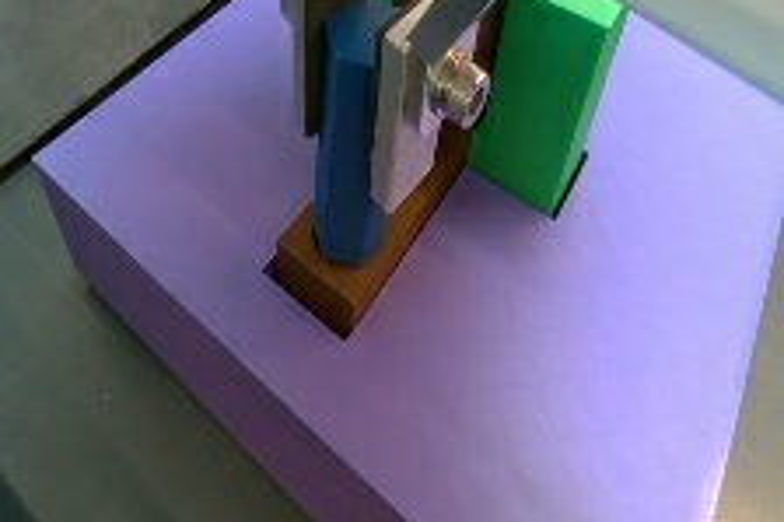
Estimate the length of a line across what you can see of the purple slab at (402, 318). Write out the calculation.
Actual size ≈ 23.6 cm
Endpoints: (70, 245), (740, 393)
Apparent size = √((740 - 70)² + (393 - 245)²) = 686 px
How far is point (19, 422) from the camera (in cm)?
21.1
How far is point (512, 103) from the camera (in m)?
0.180
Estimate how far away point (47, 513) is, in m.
0.193
